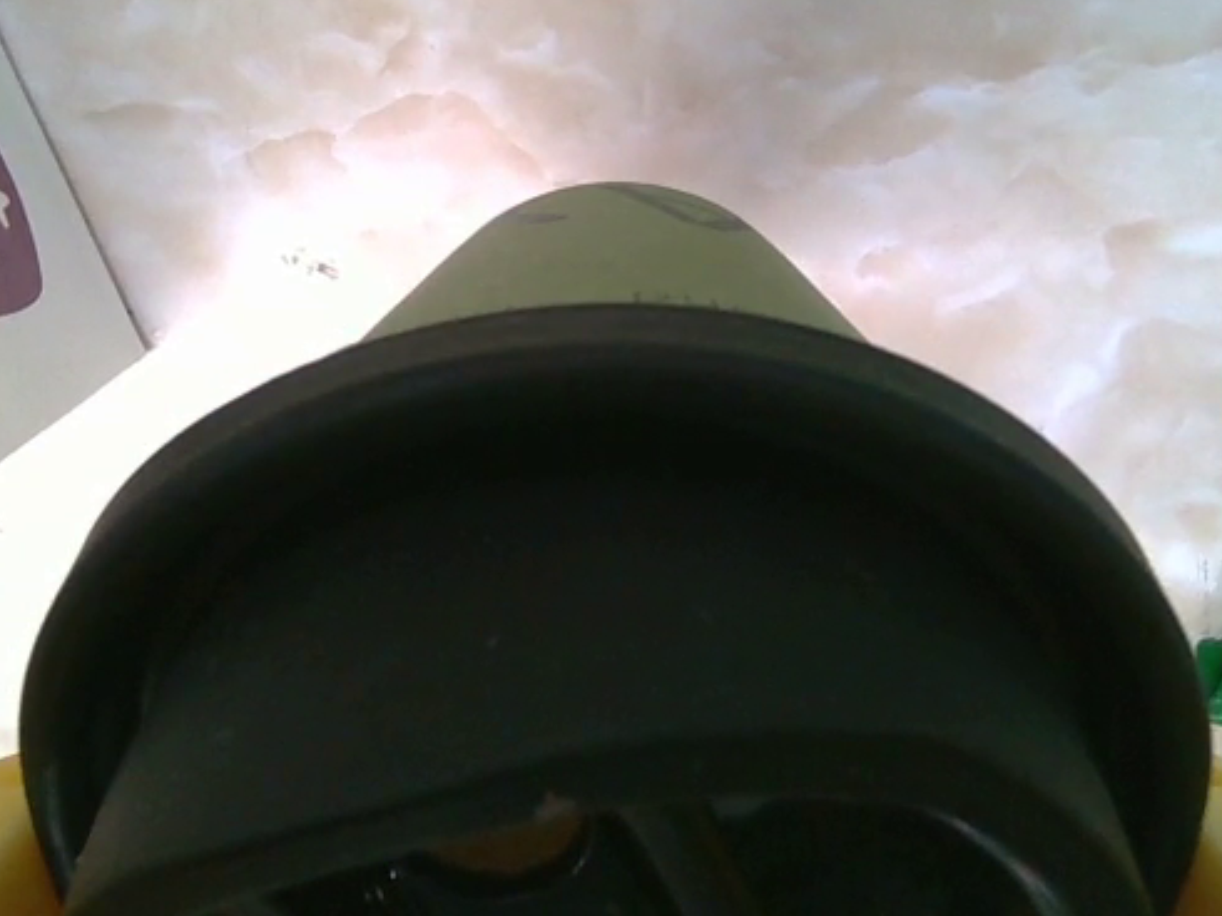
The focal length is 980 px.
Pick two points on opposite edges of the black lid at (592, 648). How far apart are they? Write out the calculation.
Real size ≈ 7.7 cm
Edges: (38, 644), (1186, 653)
Size in the image = √((1186 - 38)² + (653 - 644)²) = 1148 px
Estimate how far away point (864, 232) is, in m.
0.22
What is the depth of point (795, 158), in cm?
21.6
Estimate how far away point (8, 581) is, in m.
0.28
